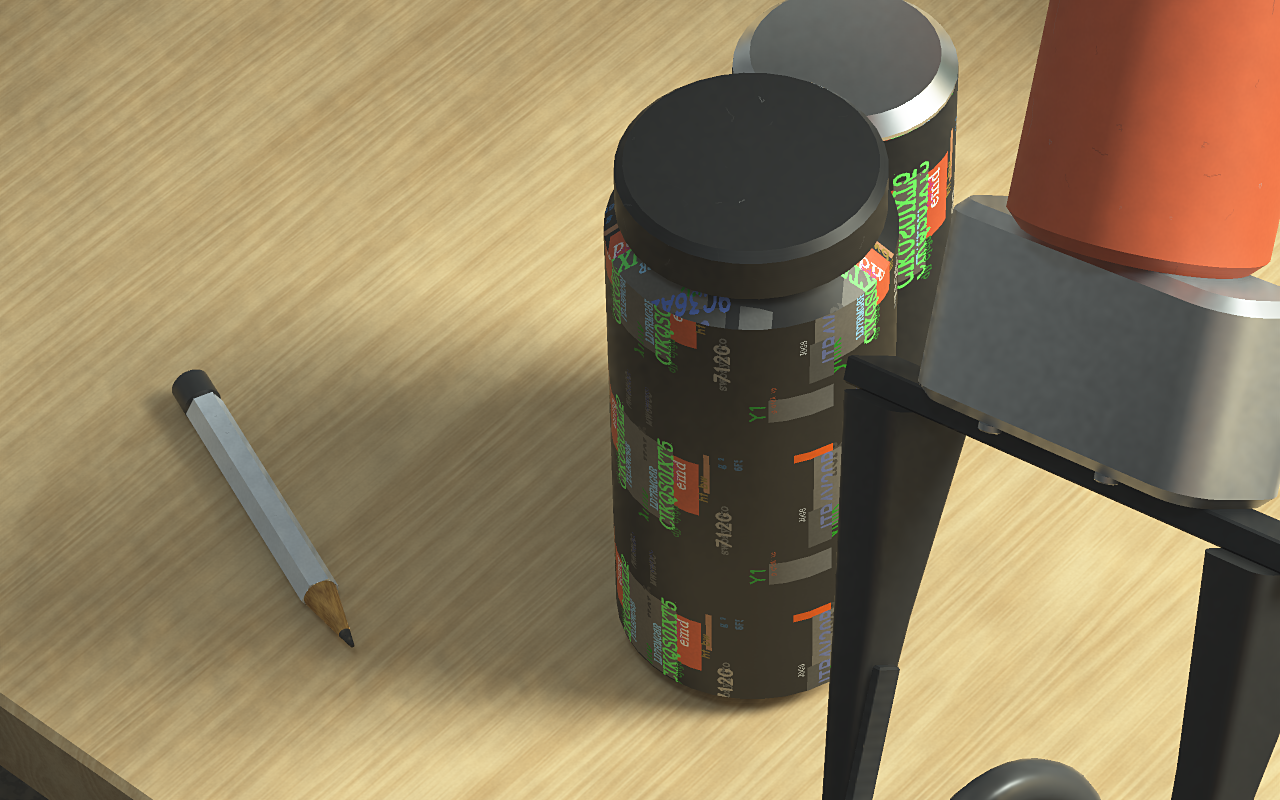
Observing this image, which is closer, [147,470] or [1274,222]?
[1274,222]

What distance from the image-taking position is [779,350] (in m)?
1.100

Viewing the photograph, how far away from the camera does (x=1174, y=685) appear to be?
3.920 feet

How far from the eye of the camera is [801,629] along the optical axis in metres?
1.171

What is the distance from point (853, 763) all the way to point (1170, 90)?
17.2 centimetres

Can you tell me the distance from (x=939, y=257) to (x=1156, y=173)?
0.806 feet

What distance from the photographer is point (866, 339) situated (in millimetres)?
1114

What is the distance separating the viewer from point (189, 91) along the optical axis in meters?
1.347

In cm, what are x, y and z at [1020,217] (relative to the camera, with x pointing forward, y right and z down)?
(95.9, 7.4, -3.5)

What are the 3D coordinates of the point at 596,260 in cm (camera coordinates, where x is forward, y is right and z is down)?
(129.9, -1.1, -3.7)

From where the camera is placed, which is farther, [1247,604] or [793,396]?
[793,396]

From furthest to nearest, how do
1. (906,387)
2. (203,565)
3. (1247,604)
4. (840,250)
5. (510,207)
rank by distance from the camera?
(510,207)
(203,565)
(840,250)
(906,387)
(1247,604)

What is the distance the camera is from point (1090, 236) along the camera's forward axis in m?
0.946

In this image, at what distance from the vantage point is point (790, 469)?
112.9 centimetres

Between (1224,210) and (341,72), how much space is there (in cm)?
45.3

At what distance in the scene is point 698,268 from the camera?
108.8 cm

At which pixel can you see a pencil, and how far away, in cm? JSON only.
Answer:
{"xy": [261, 499], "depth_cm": 123.0}

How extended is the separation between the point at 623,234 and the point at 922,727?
16.0 cm
